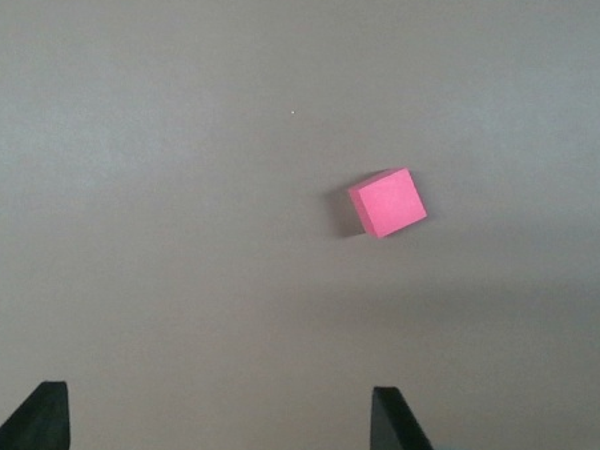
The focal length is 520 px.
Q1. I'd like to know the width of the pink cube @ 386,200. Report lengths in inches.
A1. 2.7

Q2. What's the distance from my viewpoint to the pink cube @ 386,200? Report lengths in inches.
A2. 22.3

